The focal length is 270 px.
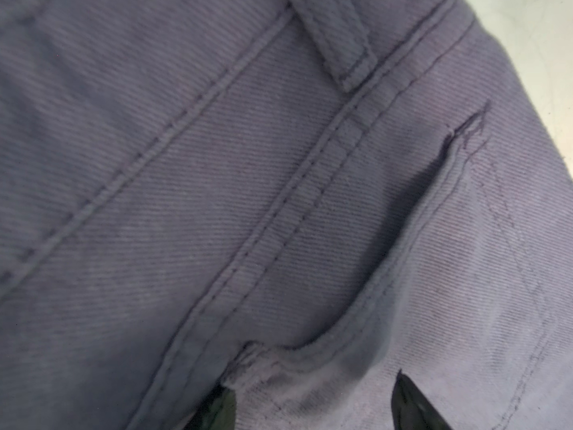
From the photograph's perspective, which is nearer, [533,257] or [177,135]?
[177,135]

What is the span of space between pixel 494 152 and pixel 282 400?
120 mm

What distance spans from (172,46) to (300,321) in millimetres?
84

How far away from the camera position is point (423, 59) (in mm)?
82

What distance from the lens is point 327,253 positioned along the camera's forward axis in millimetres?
90

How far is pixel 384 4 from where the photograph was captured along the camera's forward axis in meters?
0.076

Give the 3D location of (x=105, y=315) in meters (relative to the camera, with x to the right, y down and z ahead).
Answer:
(-0.050, 0.026, 0.080)

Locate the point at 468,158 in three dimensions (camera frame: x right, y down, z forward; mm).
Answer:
(67, -19, 92)

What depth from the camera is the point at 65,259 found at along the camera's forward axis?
0.075 metres

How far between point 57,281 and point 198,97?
0.057 metres

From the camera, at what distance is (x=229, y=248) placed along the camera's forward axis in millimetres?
85

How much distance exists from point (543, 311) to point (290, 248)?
0.135m

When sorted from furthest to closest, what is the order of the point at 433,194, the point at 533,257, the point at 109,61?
the point at 533,257
the point at 433,194
the point at 109,61

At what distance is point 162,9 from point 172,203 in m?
0.044

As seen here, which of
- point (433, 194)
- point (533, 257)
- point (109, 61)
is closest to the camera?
point (109, 61)

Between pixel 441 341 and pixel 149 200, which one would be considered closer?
pixel 149 200

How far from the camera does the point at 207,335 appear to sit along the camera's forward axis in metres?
0.088

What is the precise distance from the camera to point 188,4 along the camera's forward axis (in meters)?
0.069

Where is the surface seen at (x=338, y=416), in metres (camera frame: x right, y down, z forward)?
(0.022, 0.078, 0.108)

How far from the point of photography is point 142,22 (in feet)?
0.226

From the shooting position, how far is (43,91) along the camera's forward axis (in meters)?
0.068

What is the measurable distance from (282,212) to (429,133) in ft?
0.182
